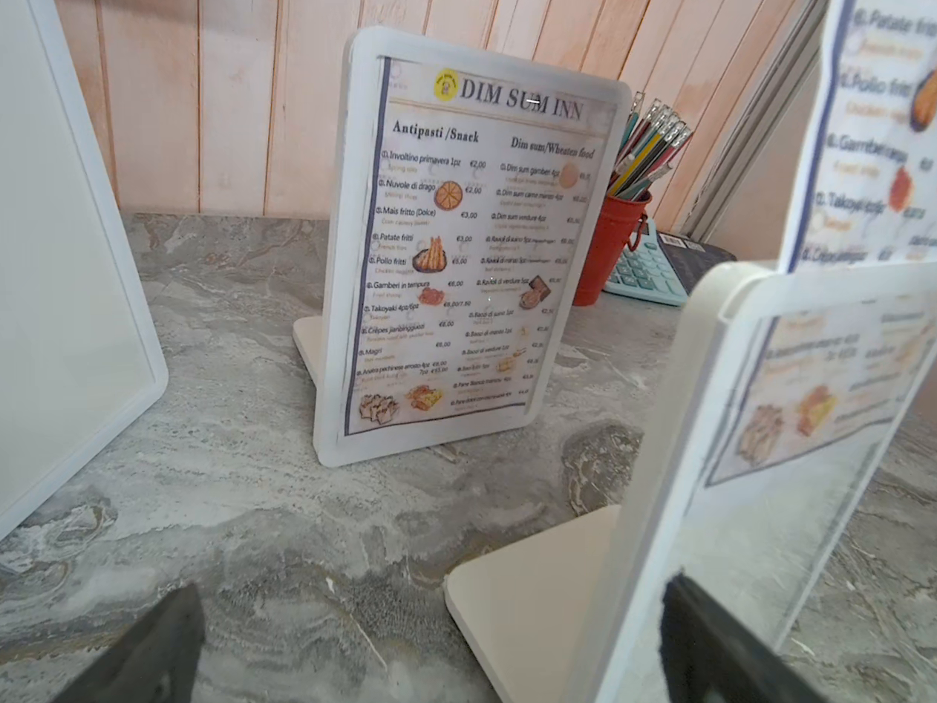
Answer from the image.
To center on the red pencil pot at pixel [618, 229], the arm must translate right.
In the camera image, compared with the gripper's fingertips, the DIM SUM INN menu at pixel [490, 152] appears higher.
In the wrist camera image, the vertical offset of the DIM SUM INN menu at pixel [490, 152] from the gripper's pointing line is 4 cm up.
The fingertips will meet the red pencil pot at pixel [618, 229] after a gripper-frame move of 18 cm right, 6 cm down and 40 cm forward.
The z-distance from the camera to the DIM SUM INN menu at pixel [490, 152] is 26 cm.
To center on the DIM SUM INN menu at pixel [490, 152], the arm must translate right.
